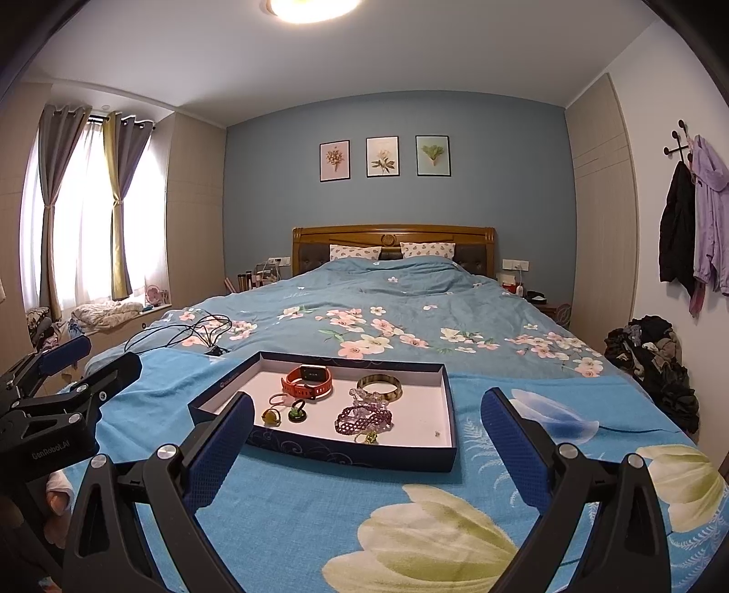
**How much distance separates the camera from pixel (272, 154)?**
~2.41 m

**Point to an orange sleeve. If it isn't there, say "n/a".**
n/a

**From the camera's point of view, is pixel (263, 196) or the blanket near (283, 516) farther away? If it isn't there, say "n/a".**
pixel (263, 196)

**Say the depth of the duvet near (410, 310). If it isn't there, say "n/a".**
~1.14 m

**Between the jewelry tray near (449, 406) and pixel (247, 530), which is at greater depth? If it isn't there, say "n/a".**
the jewelry tray near (449, 406)

